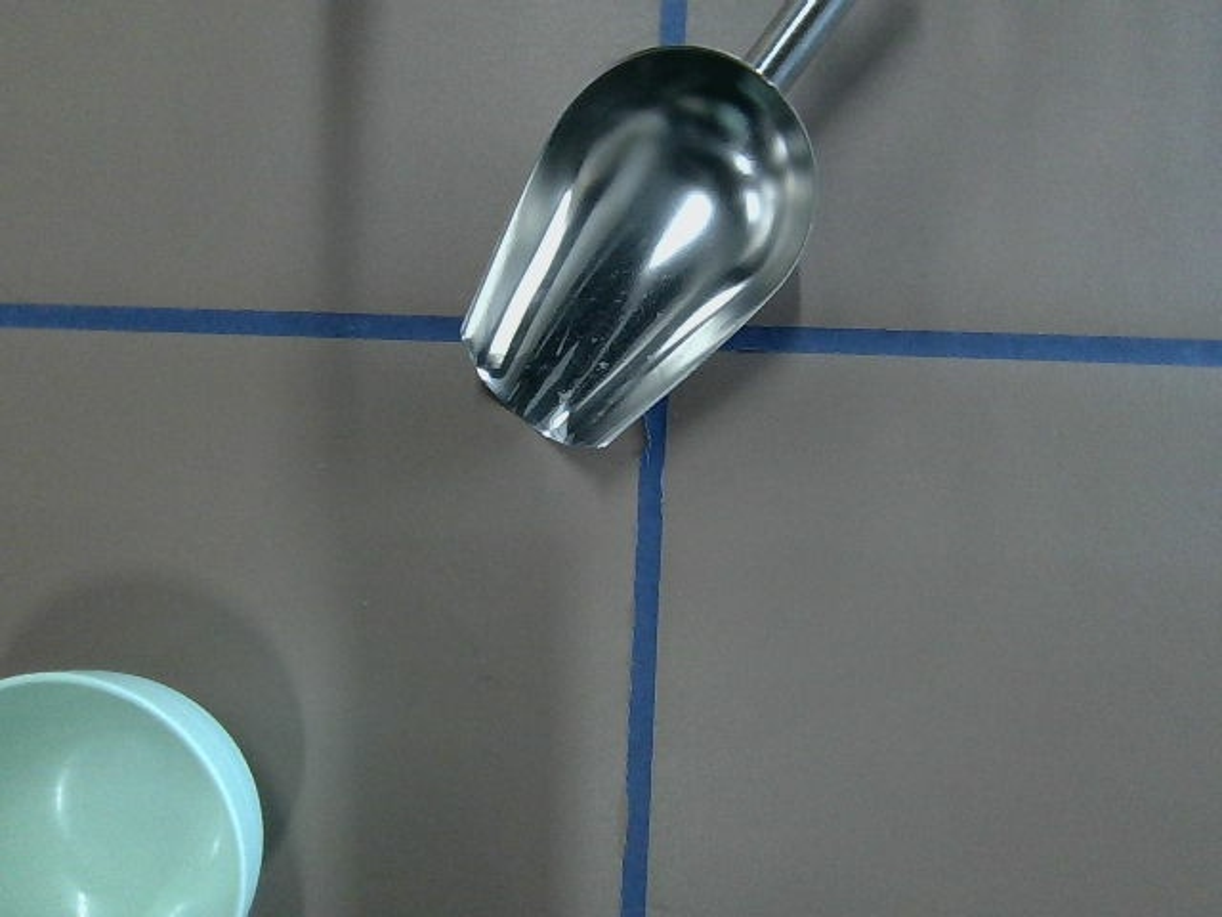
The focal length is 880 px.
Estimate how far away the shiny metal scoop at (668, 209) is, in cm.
31.0
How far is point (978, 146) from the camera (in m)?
0.34
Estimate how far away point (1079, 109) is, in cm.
33.3
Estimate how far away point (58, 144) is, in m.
0.36
